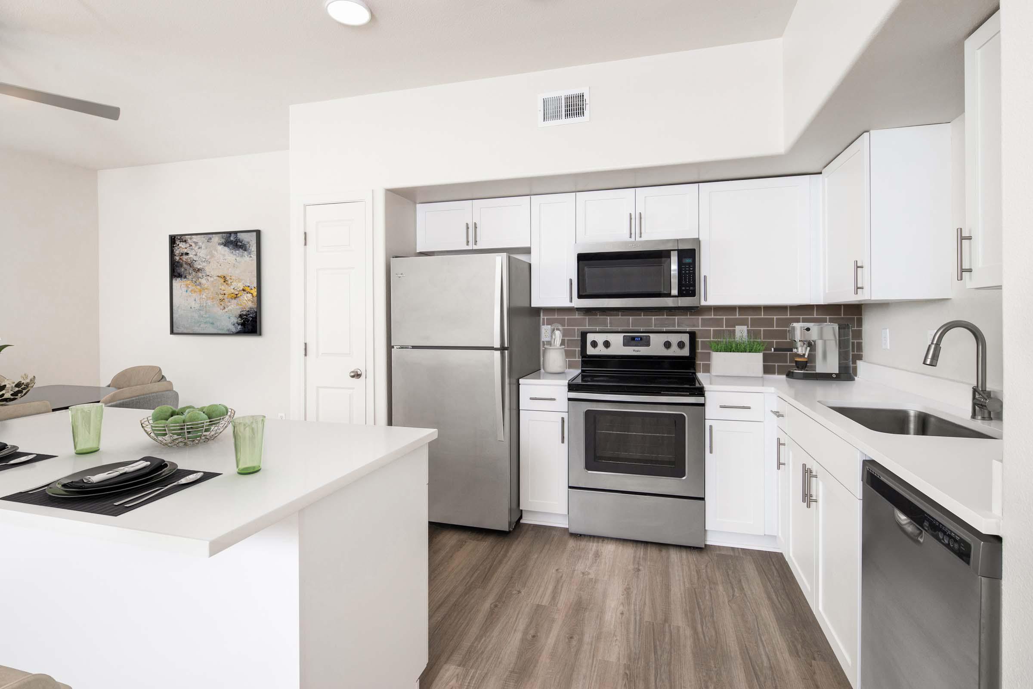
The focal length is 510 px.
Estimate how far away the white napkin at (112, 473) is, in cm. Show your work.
Edge pixels: (84, 481), (149, 462)
Real span ≈ 15.7 cm
Span in the image = √((149 - 84)² + (481 - 462)²) = 68 px
Depth = focal length · real span / span in the image = 510 · 15.7 / 68 = 117.8 cm
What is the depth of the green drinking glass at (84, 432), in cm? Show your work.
Edge pixels: (86, 404), (86, 454)
Real span ≈ 14.4 cm
Span in the image = 454 - 404 = 50 px
Depth = focal length · real span / span in the image = 510 · 14.4 / 50 = 146.9 cm
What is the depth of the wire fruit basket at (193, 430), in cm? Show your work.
Edge pixels: (140, 425), (234, 415)
Real span ≈ 27.5 cm
Span in the image = √((234 - 140)² + (425 - 415)²) = 95 px
Depth = focal length · real span / span in the image = 510 · 27.5 / 95 = 147.6 cm
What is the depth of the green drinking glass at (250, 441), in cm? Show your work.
Edge pixels: (249, 415), (249, 474)
Real span ≈ 14.7 cm
Span in the image = 474 - 415 = 59 px
Depth = focal length · real span / span in the image = 510 · 14.7 / 59 = 127.1 cm
